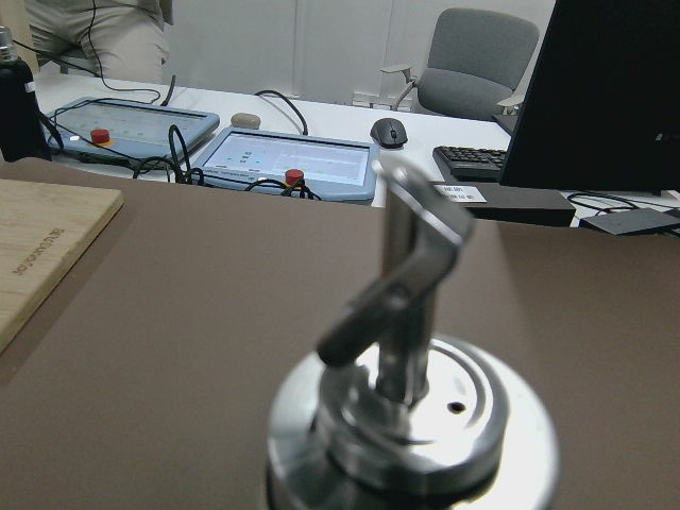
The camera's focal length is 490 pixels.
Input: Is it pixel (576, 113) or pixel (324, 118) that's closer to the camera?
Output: Pixel (576, 113) is the nearer one.
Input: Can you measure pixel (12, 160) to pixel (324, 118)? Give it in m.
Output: Approximately 0.629m.
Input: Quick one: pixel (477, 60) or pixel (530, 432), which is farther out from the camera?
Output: My answer is pixel (477, 60).
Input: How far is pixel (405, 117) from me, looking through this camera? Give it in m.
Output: About 1.170m.
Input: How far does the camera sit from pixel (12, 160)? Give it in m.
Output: 0.664m.
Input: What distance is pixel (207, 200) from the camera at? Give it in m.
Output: Roughly 0.549m from the viewpoint.
